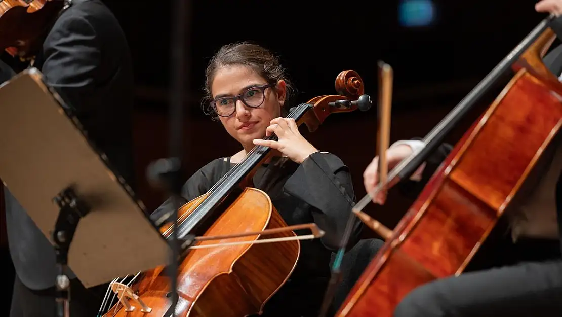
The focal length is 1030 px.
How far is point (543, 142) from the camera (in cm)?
167.2
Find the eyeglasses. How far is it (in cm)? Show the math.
Position in the image: (245, 98)
Edges: (214, 109), (275, 85)
Apparent size = √((275 − 214)² + (109 − 85)²) = 66 px
True size ≈ 13.6 cm
Depth = focal length × true size / apparent size = 1030 × 13.6 / 66 = 212.2 cm
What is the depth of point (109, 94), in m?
2.26
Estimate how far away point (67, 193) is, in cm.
176.3
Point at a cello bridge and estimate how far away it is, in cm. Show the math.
Position in the image: (127, 295)
Edges: (111, 284), (149, 312)
Apparent size = √((149 − 111)² + (312 − 284)²) = 47 px
True size ≈ 8.9 cm
Depth = focal length × true size / apparent size = 1030 × 8.9 / 47 = 195.0 cm
